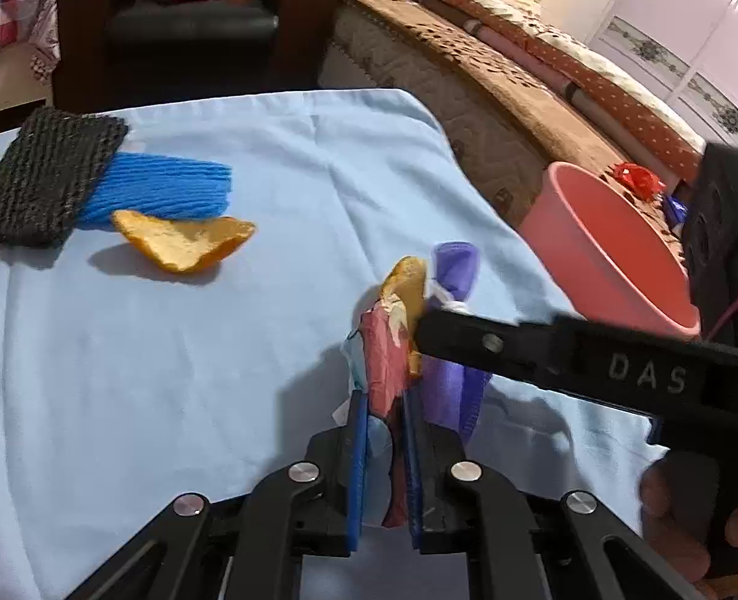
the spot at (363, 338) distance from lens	5.1 in
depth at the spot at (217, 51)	35.2 in
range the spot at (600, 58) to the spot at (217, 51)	41.4 in
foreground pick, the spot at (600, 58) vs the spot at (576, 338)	the spot at (576, 338)
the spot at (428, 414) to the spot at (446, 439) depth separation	1.3 in
